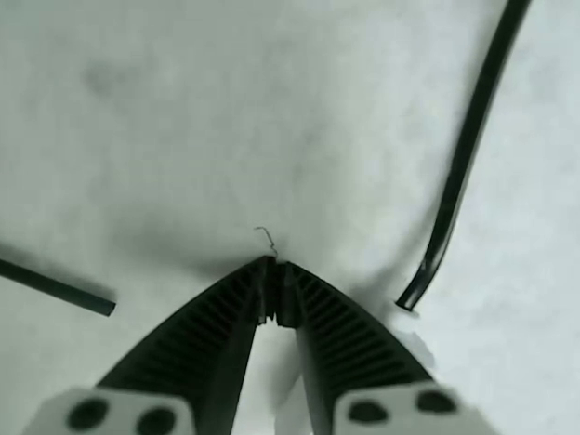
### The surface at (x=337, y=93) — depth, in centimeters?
13.0 centimeters, roughly.

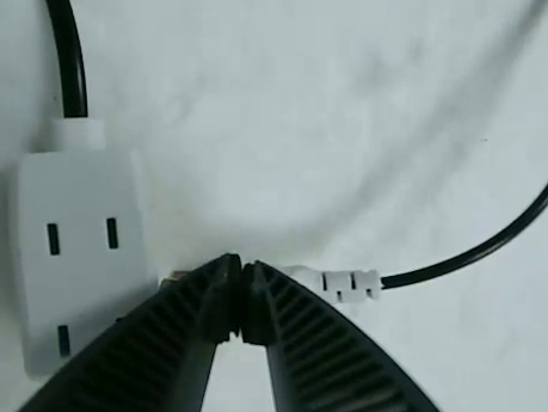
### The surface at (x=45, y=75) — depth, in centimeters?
14.0 centimeters, roughly.

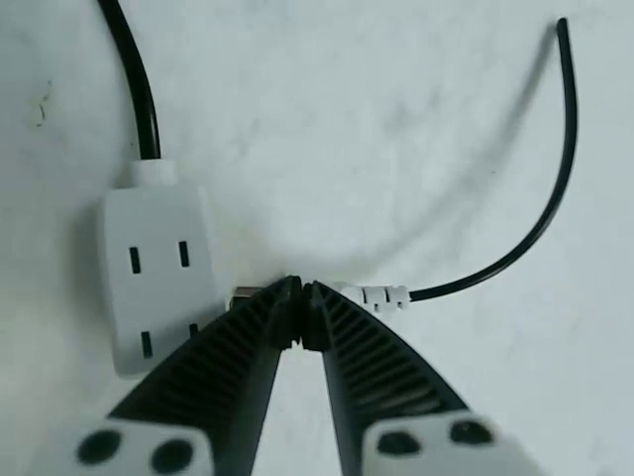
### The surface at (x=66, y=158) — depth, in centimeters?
13.8 centimeters, roughly.

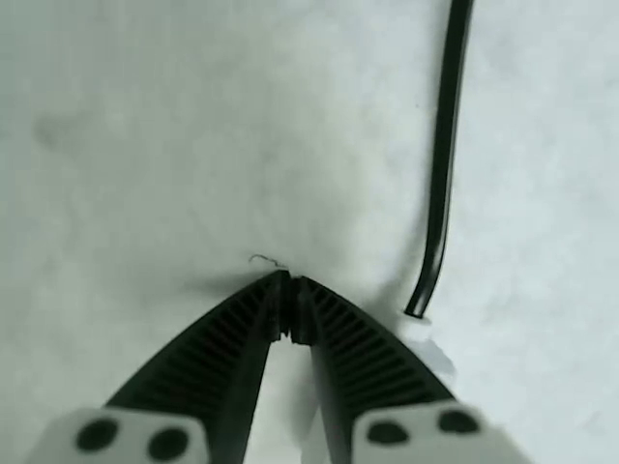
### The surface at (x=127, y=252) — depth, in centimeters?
13.7 centimeters, roughly.

